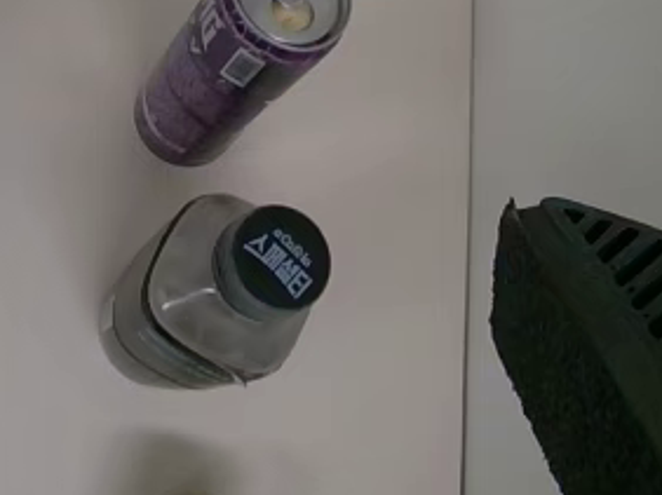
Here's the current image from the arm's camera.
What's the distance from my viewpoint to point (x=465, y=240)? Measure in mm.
Around 562 mm.
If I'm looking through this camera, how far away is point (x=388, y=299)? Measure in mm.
Looks like 530 mm.
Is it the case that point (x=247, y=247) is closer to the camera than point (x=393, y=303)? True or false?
True.
